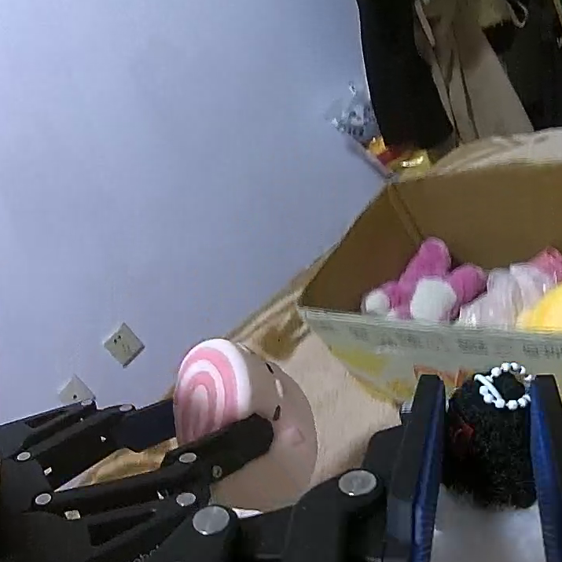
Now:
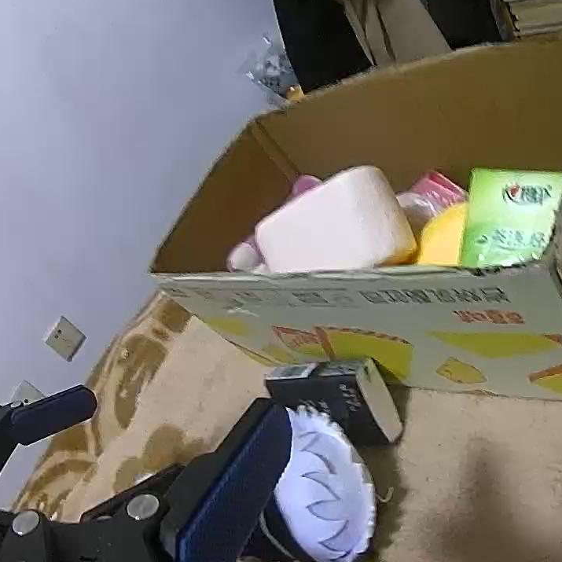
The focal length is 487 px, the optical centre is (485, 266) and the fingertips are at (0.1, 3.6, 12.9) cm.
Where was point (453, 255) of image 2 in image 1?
out of view
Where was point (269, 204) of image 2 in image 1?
[398, 260]
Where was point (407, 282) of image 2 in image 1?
out of view
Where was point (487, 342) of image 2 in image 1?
out of view
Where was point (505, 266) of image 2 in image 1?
out of view
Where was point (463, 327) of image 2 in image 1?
out of view
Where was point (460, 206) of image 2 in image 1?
out of view
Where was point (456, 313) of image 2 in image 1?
out of view
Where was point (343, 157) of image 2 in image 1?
[469, 227]
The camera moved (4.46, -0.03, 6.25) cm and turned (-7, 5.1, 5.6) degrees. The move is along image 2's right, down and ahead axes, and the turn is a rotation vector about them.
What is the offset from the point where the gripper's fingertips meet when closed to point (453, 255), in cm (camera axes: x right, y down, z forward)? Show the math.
Same point in image 1: out of view, so can't triangulate
Depth by eye: about 23.6 cm
Right of the camera = (x - centre x) * depth / focal length = (453 - 485) * 23.6 / 487 = -1.6 cm
Down from the camera = (y - centre y) * depth / focal length = (255 - 266) * 23.6 / 487 = -0.5 cm
Offset = (right, down, depth) - fingertips = (-1.6, -0.5, 23.6) - (0.1, 3.6, 12.9) = (-1.7, -4.1, 10.7) cm
Would the fingertips close on that exact spot? no
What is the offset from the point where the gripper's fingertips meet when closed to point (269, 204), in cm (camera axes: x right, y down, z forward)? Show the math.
Same point in image 1: (398, 260)
Lens distortion: too large to triangulate
Depth by eye: about 32.6 cm
Right of the camera: about -15.6 cm
Down from the camera: about -4.4 cm
Offset = (right, down, depth) - fingertips = (-15.6, -4.4, 32.6) - (0.1, 3.6, 12.9) = (-15.7, -8.0, 19.7) cm
Would the fingertips close on that exact spot? no
